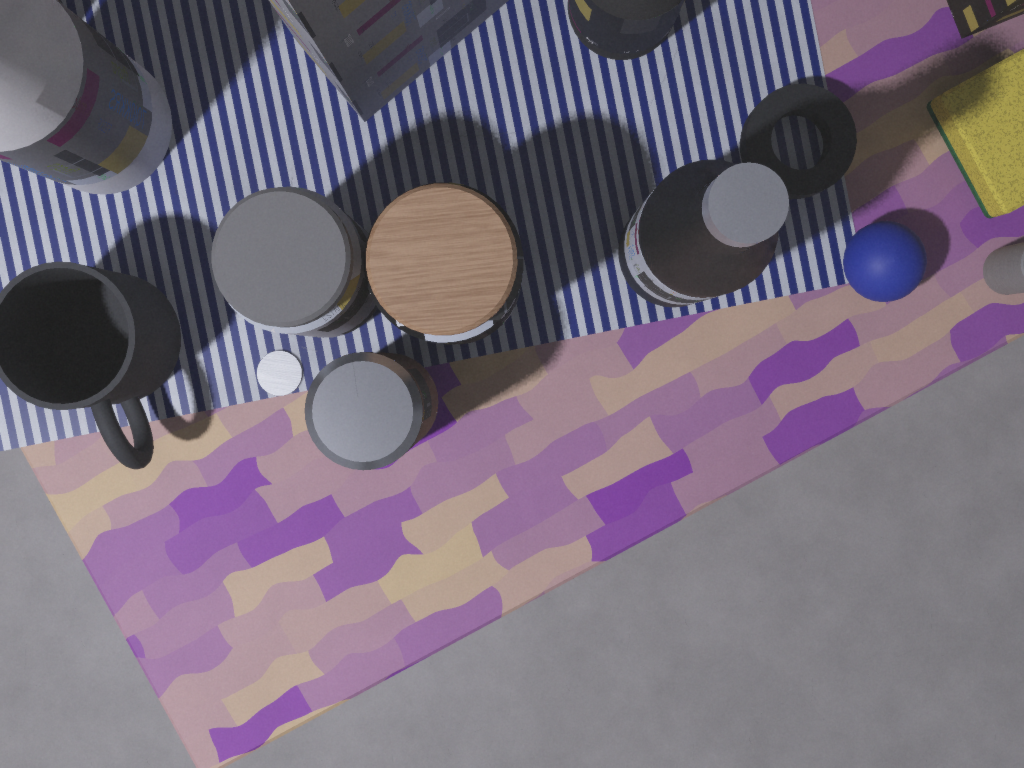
Question: Please estimate how far the mug at 88,347 lies from the jar at 444,263.
Answer: It's about 0.243 metres.

Question: What is the direct line distance between the spot at 651,271 and the can at 370,408?
Answer: Estimated: 0.142 metres.

Question: Out of the jar at 444,263 and the mug at 88,347, which is closer in?
Answer: The jar is closer to the camera.

Question: Checking: how far is the can at 370,408 from my camera right now?
Answer: Looks like 0.593 metres.

Question: What's the distance from my viewpoint to the spot at 933,439?
Answer: Estimated at 1.478 metres.

Question: Need depth of the spot at 291,382 from the camera.
Answer: Approximately 0.725 metres.

Question: the depth at the spot at 410,708?
Answer: Around 1.484 metres.

